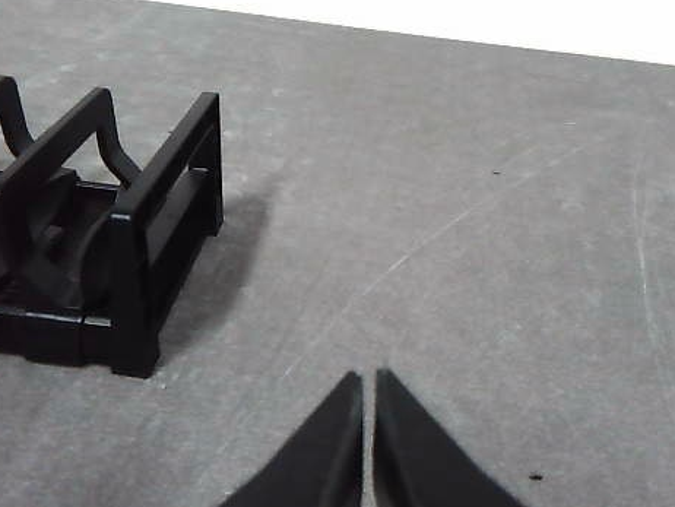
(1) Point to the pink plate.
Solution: This image doesn't seem to have a pink plate in it.
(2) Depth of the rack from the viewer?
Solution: 29.2 cm
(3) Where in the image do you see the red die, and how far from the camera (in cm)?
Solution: No red die in view, so I can't say.
